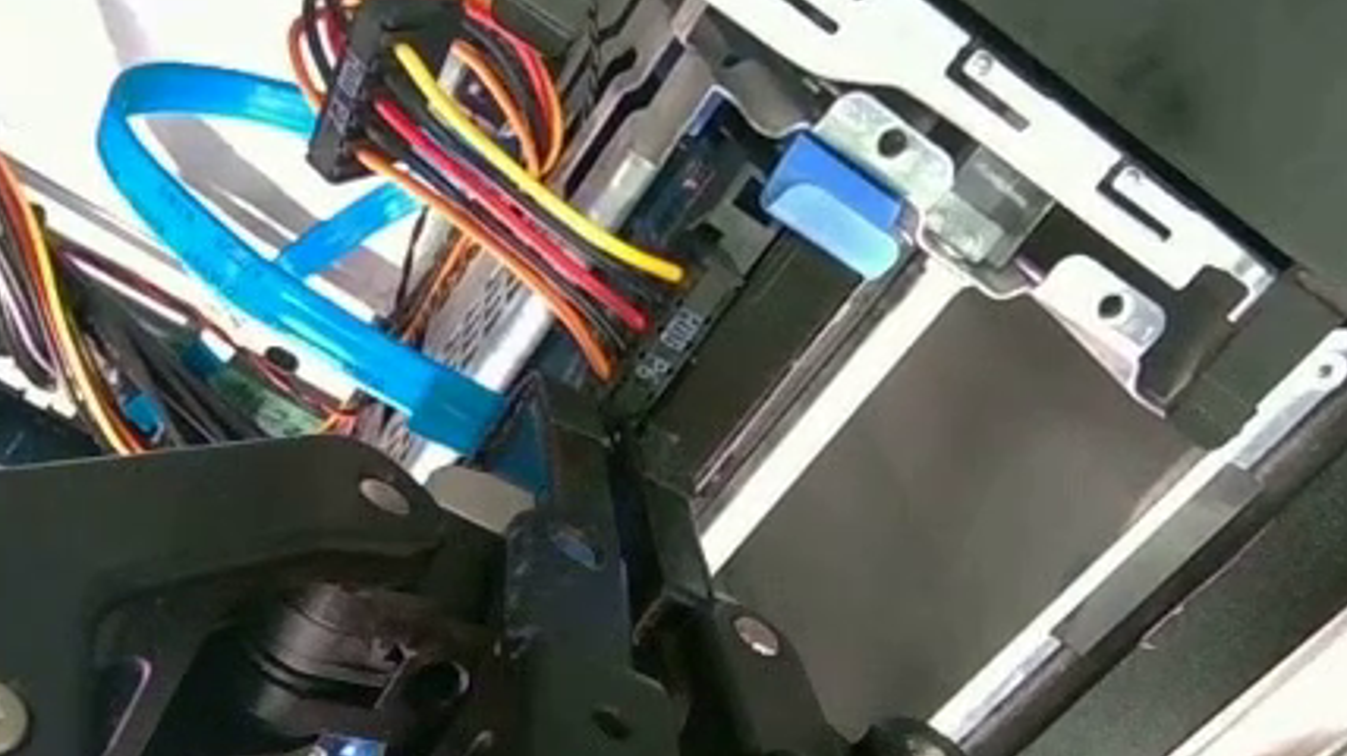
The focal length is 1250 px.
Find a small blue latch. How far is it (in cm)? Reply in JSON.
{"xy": [819, 193], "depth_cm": 14.3}
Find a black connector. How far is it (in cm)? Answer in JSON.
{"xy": [394, 20], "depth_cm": 14.9}
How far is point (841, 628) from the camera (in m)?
0.244
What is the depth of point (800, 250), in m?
0.156
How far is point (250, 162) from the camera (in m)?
0.305
